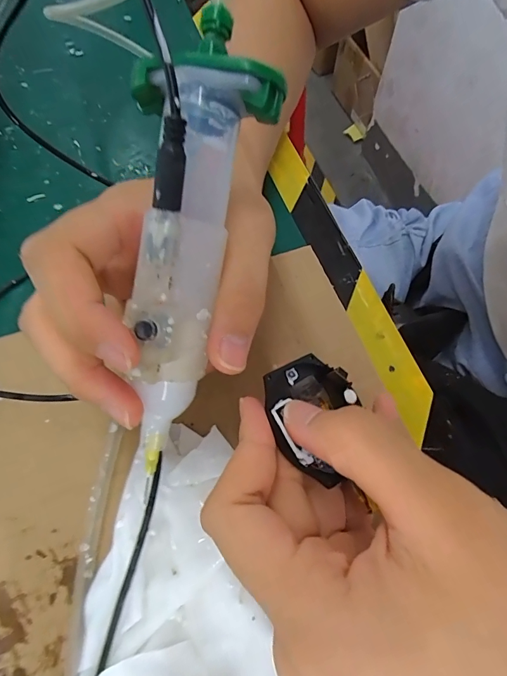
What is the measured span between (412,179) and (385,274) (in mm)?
866

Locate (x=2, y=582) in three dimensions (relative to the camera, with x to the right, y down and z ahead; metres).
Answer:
(-0.101, 0.099, 0.161)

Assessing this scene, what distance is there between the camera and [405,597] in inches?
3.72

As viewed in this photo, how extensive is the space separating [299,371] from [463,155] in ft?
3.285

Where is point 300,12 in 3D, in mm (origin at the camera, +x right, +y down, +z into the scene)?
(33, -227, 276)

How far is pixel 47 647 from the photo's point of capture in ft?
0.499

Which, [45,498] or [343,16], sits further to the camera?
[343,16]

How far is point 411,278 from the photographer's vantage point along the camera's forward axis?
1.370 ft

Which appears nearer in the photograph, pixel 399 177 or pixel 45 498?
pixel 45 498

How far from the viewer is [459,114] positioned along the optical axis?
0.887 m

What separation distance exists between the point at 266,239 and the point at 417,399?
11.2 centimetres

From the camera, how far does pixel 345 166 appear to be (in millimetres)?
1338

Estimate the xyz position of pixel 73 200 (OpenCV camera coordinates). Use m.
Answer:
(-0.116, -0.088, 0.255)

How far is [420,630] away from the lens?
3.60 inches

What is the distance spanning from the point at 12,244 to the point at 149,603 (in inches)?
8.28

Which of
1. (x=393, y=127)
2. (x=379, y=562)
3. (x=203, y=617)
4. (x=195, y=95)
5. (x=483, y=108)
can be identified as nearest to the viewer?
(x=379, y=562)

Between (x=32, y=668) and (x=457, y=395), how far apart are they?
1.017 ft

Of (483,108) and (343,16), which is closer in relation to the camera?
(343,16)

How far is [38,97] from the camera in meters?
0.300

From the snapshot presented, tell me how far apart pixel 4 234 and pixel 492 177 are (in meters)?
0.451

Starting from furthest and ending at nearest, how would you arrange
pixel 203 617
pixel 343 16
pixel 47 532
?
pixel 343 16
pixel 47 532
pixel 203 617

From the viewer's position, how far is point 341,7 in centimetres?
27.4

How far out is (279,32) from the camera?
28.1 cm
